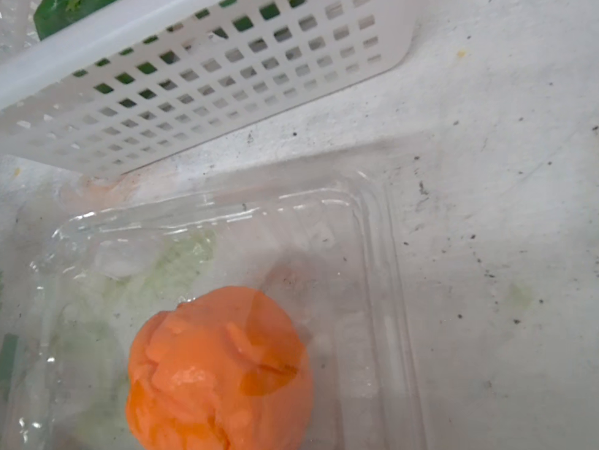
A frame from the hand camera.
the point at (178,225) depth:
0.23 m.
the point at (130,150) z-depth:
0.22 m.
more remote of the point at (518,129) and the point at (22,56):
The point at (518,129).
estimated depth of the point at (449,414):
0.15 m.
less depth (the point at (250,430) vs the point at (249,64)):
The point at (250,430).
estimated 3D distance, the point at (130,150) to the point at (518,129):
0.19 m.
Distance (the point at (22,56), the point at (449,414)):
0.19 m.
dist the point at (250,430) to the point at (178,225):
0.13 m.
